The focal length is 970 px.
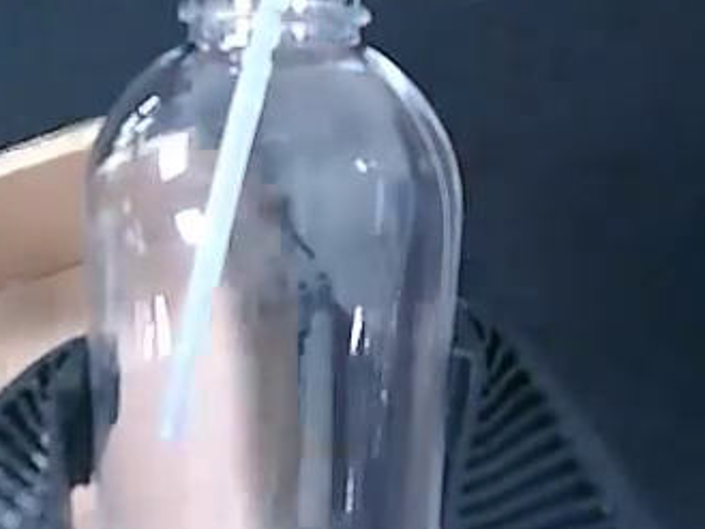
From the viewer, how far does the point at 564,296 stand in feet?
0.72

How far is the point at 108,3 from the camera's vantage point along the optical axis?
0.970 feet

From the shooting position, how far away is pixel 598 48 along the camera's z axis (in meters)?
0.23

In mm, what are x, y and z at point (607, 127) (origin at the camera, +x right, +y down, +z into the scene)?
(58, -32, 227)

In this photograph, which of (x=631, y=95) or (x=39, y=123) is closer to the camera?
(x=631, y=95)

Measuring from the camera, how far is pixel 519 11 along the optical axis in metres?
0.24

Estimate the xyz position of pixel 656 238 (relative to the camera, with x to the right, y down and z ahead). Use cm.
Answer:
(6.6, -0.6, 21.6)

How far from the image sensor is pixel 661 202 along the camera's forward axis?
0.22 metres

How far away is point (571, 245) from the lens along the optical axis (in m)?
0.22

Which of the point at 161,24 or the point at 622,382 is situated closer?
the point at 622,382

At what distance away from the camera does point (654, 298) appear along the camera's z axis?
21.2 cm

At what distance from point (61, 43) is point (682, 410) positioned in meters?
0.21

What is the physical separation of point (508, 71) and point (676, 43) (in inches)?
1.50

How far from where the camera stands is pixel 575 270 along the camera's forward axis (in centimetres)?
21.9

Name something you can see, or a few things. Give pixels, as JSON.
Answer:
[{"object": "clear bottle", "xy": [266, 326]}]

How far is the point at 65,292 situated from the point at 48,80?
0.239 feet

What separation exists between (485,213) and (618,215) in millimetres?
30
